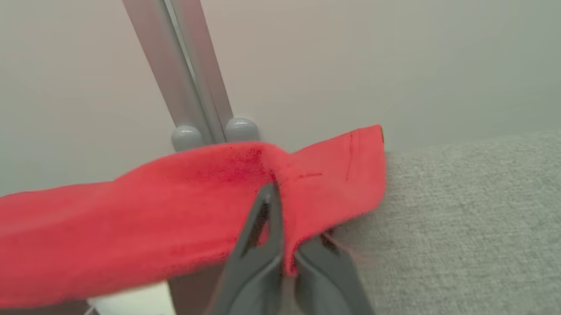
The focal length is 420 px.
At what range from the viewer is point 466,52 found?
43.3 centimetres

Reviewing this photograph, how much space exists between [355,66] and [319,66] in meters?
0.038

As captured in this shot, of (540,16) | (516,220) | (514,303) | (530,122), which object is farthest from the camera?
(530,122)

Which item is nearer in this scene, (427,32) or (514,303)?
(514,303)

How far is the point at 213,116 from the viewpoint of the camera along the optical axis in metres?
0.493

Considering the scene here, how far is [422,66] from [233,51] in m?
0.200

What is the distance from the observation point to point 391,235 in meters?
0.164

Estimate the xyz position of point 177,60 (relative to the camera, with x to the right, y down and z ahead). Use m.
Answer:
(-0.112, -0.106, 0.452)

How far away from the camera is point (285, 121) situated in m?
0.491

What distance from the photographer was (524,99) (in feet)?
1.509

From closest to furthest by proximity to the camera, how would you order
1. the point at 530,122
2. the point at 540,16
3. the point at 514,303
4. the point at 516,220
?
the point at 514,303
the point at 516,220
the point at 540,16
the point at 530,122

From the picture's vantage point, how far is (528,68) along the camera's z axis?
44.0cm

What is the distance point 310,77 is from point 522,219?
323 millimetres

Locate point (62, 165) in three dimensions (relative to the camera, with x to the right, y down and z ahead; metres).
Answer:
(-0.287, 0.010, 0.543)

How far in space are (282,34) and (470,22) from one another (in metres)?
0.186

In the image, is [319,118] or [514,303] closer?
[514,303]

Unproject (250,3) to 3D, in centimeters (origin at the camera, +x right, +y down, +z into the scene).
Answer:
(-3.0, -15.2, 41.2)

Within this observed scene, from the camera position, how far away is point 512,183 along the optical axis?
17.9cm

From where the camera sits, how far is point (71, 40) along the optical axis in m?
0.441

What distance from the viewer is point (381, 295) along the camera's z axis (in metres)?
0.141

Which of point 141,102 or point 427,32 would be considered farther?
point 141,102

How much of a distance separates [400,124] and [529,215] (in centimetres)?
33.4

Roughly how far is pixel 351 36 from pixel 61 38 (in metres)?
0.308
